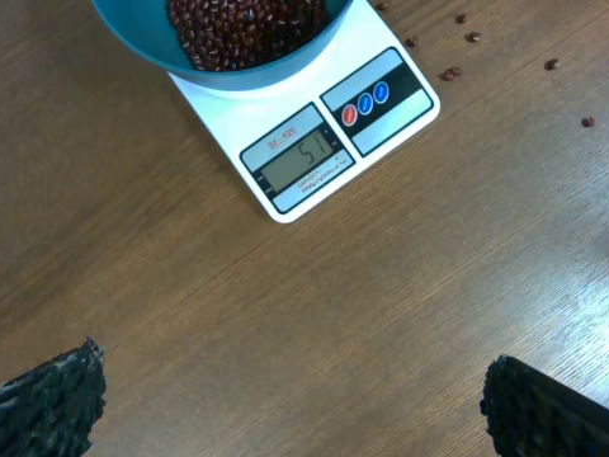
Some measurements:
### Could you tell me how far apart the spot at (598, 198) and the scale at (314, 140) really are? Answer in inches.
8.7 inches

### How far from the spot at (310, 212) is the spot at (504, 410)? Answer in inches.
9.3 inches

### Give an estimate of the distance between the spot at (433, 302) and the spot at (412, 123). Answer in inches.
5.3 inches

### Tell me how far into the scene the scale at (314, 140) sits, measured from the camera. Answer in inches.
12.0 inches

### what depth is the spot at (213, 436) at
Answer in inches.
12.0 inches

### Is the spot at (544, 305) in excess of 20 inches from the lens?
nope

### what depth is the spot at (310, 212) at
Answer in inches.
12.5 inches

